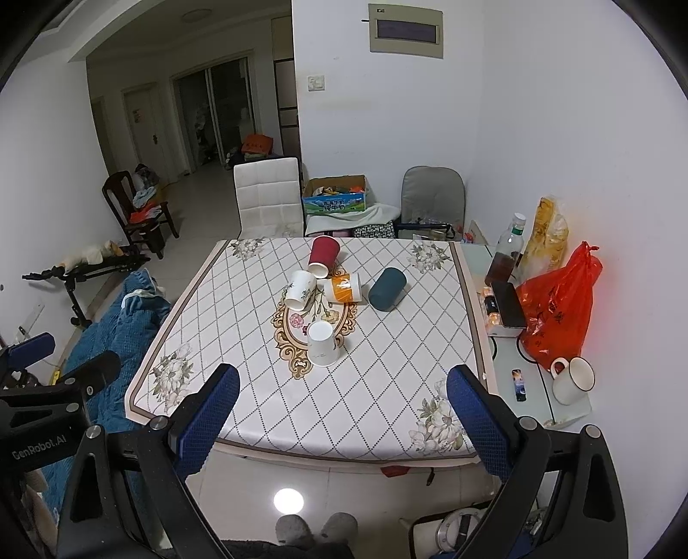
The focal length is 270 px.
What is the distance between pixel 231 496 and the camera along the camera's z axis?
0.881 meters

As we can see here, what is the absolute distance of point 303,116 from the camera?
45.09 inches

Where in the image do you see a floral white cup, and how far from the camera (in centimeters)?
[301,290], 70.4 centimeters

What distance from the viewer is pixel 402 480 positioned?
978 millimetres

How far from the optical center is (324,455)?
44.9cm

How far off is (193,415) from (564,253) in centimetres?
91.5

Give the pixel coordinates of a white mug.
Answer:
(572, 381)

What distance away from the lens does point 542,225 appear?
64.3cm

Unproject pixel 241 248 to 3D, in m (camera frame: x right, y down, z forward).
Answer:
(-0.377, -0.165, 0.930)

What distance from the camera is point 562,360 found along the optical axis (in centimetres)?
50.6

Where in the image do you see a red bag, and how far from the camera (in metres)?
(555, 301), 0.523 metres

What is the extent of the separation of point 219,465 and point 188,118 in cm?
520.7

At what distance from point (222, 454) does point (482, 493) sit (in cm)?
128.8

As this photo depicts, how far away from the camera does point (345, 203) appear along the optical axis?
1.373 metres

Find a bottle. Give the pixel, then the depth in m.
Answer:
(505, 254), 0.705 m

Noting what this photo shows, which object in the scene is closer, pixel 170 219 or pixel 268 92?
pixel 170 219

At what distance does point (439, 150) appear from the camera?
46.45 inches

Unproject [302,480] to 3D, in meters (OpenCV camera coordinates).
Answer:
(-0.182, 0.866, 0.984)

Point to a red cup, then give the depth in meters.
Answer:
(323,257), 0.809 meters

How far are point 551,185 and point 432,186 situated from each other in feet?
2.561

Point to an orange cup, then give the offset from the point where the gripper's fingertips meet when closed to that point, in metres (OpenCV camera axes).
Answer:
(344, 289), offset (0.006, -0.045, 0.582)
